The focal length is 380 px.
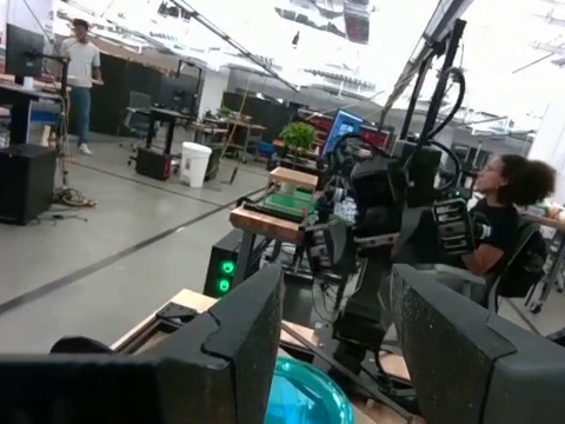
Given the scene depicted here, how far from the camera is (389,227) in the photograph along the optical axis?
41.9cm

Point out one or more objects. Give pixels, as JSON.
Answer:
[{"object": "person", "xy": [506, 230]}]

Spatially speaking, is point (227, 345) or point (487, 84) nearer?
point (227, 345)

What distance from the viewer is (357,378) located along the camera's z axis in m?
0.662

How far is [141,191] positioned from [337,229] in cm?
465.8

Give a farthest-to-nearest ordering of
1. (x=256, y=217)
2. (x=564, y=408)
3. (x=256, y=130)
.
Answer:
(x=256, y=130) → (x=256, y=217) → (x=564, y=408)

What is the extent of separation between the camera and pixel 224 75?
18.330ft

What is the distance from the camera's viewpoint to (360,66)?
507.0cm

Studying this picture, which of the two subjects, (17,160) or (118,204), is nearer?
(17,160)

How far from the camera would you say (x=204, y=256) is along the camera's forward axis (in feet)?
10.667

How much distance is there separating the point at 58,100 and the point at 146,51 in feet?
7.373

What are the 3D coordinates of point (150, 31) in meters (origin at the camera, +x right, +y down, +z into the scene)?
(-1.873, -2.566, 5.528)

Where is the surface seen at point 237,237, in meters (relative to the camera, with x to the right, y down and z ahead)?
(-0.280, 0.159, 2.412)

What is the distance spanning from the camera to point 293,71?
17.295 feet

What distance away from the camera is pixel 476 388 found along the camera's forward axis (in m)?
0.061

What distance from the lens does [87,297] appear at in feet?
7.575

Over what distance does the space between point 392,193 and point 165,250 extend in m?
3.013

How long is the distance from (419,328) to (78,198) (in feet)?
13.670
